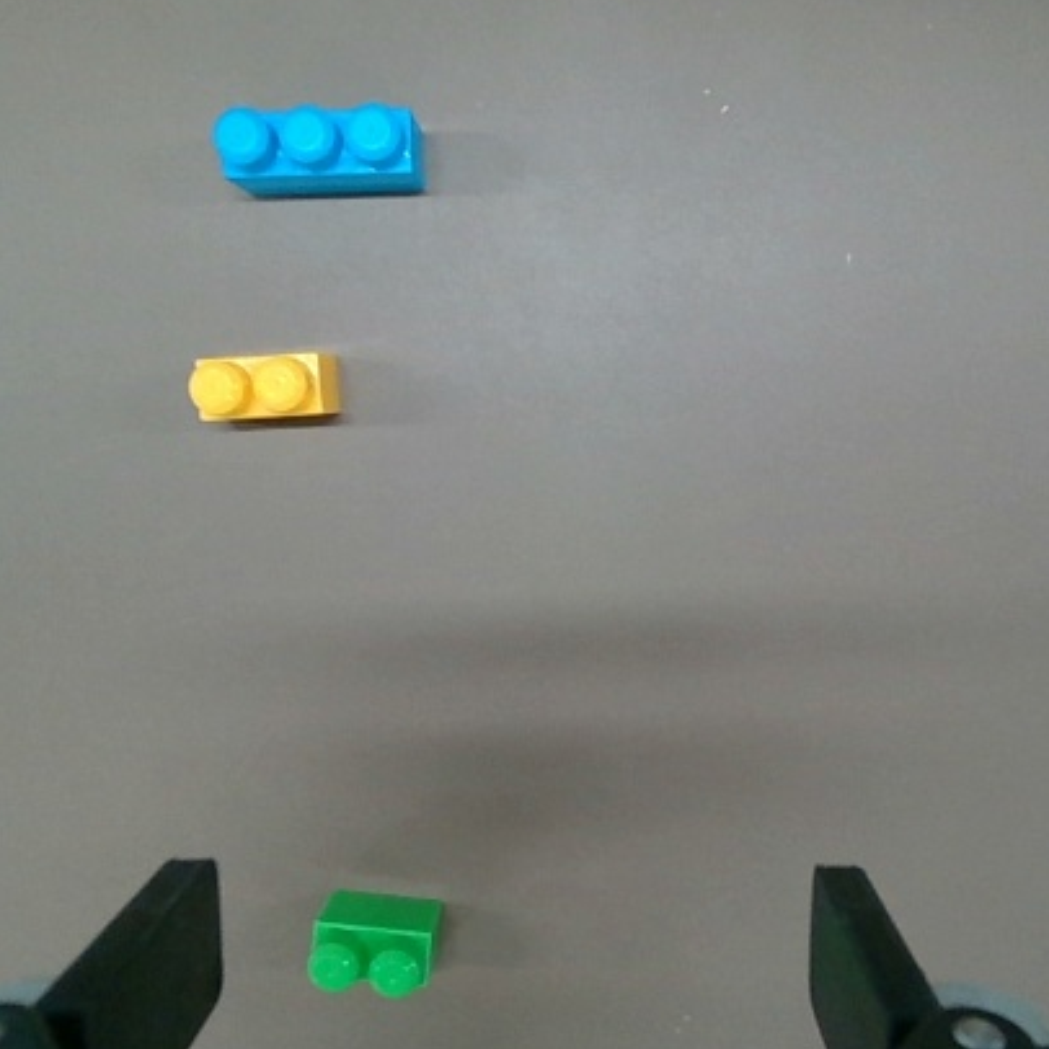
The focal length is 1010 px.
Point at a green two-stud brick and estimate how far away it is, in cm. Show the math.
Location: (378, 936)
Edges: (314, 937), (435, 951)
Apparent span = sqrt((435 - 314)**2 + (951 - 937)**2) = 122 px
True span ~ 6.4 cm
Distance = focal length * true span / apparent span = 1010 * 6.4 / 122 = 53.0 cm
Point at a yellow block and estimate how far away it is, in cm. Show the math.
Location: (251, 386)
Edges: (189, 391), (336, 383)
Apparent span = sqrt((336 - 189)**2 + (391 - 383)**2) = 147 px
True span ~ 7.2 cm
Distance = focal length * true span / apparent span = 1010 * 7.2 / 147 = 49.5 cm
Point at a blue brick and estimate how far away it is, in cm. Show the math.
Location: (308, 148)
Edges: (221, 154), (422, 147)
Apparent span = sqrt((422 - 221)**2 + (154 - 147)**2) = 201 px
True span ~ 9.6 cm
Distance = focal length * true span / apparent span = 1010 * 9.6 / 201 = 48.2 cm
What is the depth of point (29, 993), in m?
0.56
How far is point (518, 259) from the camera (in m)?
0.53
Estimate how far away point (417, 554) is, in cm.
54.5
